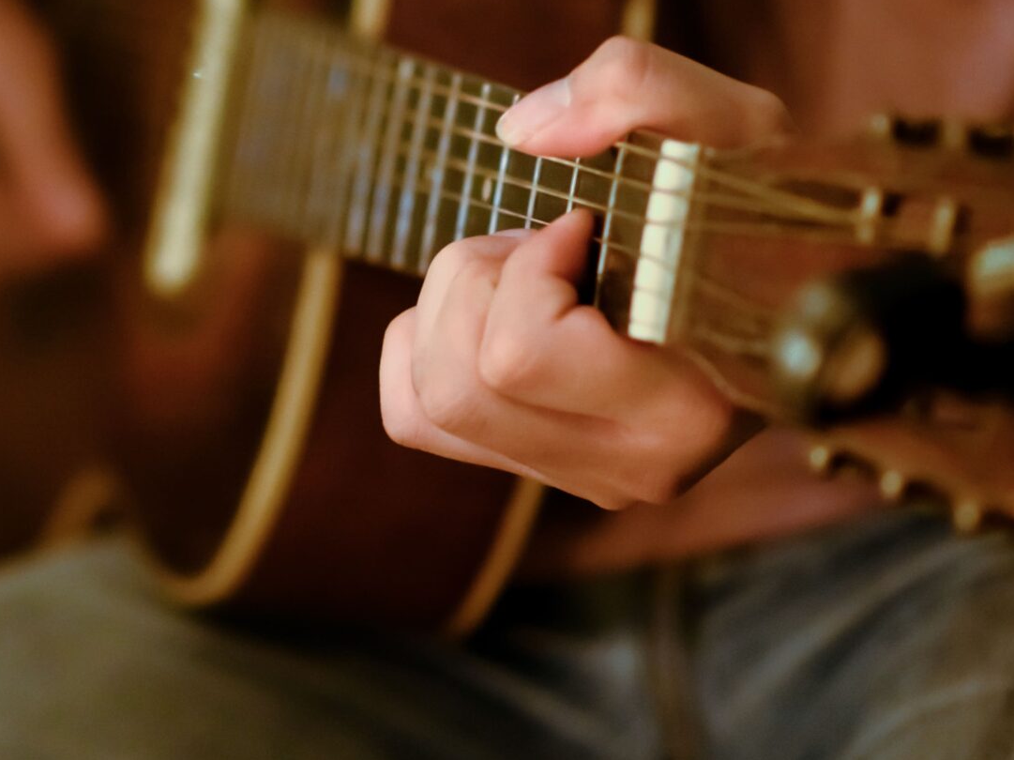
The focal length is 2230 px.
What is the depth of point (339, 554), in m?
0.65
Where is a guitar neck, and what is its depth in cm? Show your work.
Pixel: (438, 166)
Edges: (236, 104), (684, 243)
Size in pixels = √((684 - 236)² + (243 - 104)²) = 469 px
Real size ≈ 11.3 cm
Distance = focal length × real size / size in pixels = 2230 × 11.3 / 469 = 53.7 cm
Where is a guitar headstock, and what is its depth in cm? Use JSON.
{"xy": [904, 296], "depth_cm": 37.4}
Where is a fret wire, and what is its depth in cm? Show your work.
Pixel: (416, 161)
Edges: (401, 265), (424, 66)
Size in pixels = √((424 - 401)² + (265 - 66)²) = 200 px
Real size ≈ 4.8 cm
Distance = focal length × real size / size in pixels = 2230 × 4.8 / 200 = 53.5 cm
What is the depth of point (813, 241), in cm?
42.7
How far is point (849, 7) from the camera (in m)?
0.63
